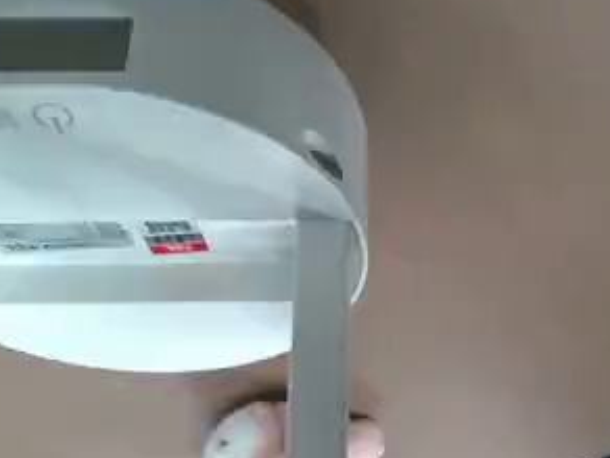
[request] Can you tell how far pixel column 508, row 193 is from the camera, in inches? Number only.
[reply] 11.5
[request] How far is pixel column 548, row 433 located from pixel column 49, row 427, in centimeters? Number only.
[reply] 28.7
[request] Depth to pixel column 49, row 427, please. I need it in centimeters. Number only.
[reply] 38.8
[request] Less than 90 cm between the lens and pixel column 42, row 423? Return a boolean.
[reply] True
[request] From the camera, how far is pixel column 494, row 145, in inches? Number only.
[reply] 10.7
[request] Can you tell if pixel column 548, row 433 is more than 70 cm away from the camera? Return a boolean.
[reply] False
